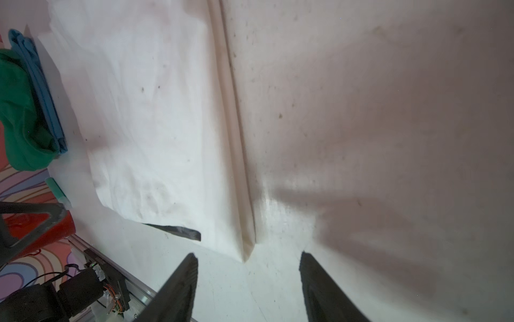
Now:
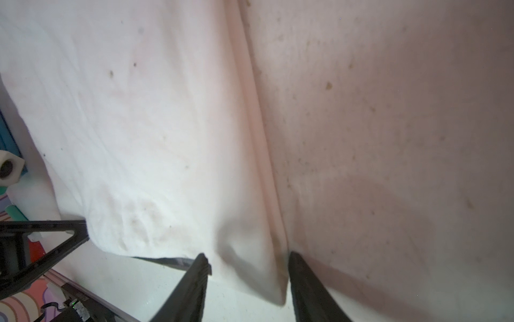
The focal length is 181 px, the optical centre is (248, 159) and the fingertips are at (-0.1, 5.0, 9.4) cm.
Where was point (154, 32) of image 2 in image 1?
[172, 69]
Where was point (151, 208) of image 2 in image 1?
[162, 188]
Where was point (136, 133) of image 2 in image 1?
[156, 132]
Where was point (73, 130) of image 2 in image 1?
[110, 124]
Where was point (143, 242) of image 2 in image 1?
[155, 213]
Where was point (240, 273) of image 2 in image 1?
[218, 240]
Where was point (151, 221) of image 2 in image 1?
[161, 198]
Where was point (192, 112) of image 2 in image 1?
[195, 123]
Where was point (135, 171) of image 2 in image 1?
[153, 159]
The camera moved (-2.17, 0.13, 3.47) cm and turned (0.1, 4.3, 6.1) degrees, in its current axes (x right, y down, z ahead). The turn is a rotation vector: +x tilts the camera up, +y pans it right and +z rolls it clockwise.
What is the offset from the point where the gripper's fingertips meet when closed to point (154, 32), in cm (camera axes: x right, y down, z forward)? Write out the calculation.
Same point in image 1: (172, 69)
Lens distortion: small
Corrected for the turn = (172, 69) rotated by (-0.1, -4.3, -6.1) degrees = (146, 76)
Disparity in y = 76 - 32 = 44 px
Pixels from centre = 76 - 159 = -83 px
Depth = (focal length × move down - pixels from centre × move ahead) / disparity = (181 × 0.13 - (-83) × 3.47) / 44 = (23.53 - (-288.01)) / 44 = 311.54 / 44 = 7.1 cm
Right of the camera ≈ -3.7 cm
Down from the camera ≈ -4.7 cm
Offset = (right, down, depth) - fingertips = (-3.7, -4.7, 7.1) - (-0.1, 5.0, 9.4) = (-3.6, -9.7, -2.3) cm
Between the fingers? no
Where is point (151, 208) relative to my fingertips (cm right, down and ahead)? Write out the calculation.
Same point in image 1: (162, 188)
Lens distortion: small
Corrected for the turn = (162, 188) rotated by (-0.1, -4.3, -6.1) degrees = (148, 200)
Disparity in y = 200 - 208 = -8 px, too small to triangulate
Depth by eye ≈ 11.3 cm
Right of the camera ≈ -6.0 cm
Down from the camera ≈ 2.9 cm
Offset = (right, down, depth) - fingertips = (-6.0, 2.9, 11.3) - (-0.1, 5.0, 9.4) = (-5.9, -2.1, 1.9) cm
Between the fingers? no
